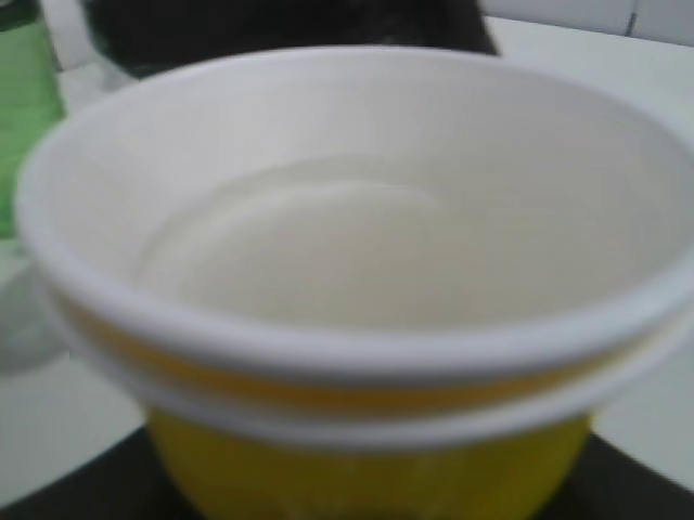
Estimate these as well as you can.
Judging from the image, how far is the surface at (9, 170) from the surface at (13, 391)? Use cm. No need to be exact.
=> 11
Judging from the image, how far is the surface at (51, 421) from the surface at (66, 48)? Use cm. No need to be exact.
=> 38
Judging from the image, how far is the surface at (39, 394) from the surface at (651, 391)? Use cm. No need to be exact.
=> 21
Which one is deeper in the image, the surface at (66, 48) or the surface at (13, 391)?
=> surface at (66, 48)
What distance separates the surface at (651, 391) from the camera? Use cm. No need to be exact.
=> 19
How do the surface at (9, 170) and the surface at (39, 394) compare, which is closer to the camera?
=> surface at (39, 394)
